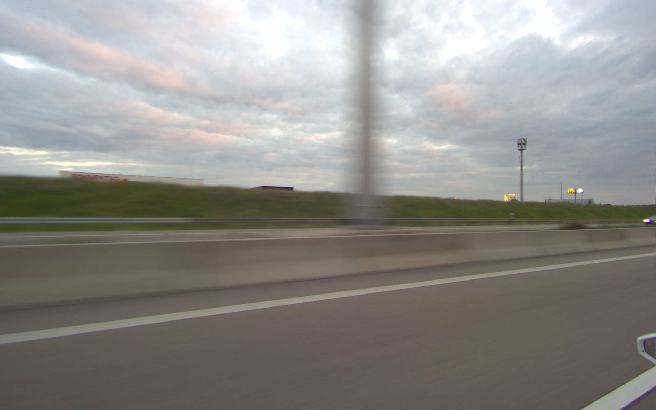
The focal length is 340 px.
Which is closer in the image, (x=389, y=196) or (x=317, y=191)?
(x=317, y=191)

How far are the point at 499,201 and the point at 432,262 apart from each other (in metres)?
50.8

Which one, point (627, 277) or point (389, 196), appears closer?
point (627, 277)

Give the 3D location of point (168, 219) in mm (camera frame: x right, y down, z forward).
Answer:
(-10399, 752, 21623)

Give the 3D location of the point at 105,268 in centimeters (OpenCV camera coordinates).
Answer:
(-340, 89, 509)

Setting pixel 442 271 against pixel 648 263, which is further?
pixel 648 263

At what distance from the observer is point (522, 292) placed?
6.36 m

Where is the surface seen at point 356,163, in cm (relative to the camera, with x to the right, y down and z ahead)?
(69, -110, 879)

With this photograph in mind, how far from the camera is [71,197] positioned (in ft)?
78.6

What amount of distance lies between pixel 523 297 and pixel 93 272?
7.04 meters

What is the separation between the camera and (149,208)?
25591 millimetres

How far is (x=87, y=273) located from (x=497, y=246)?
9933 millimetres

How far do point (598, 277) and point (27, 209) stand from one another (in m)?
29.4

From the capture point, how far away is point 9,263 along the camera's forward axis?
455 cm

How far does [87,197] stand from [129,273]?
23.9 m

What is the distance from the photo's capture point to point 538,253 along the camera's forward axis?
35.9 ft

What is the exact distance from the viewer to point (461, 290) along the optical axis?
20.9ft

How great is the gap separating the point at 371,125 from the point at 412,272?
374cm

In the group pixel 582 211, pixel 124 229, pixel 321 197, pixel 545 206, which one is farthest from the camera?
pixel 582 211

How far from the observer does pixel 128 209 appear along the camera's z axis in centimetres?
2497

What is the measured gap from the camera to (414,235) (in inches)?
344

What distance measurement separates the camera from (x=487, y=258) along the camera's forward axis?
957 centimetres

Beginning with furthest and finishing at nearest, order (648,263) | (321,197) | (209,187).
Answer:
(321,197) > (209,187) > (648,263)
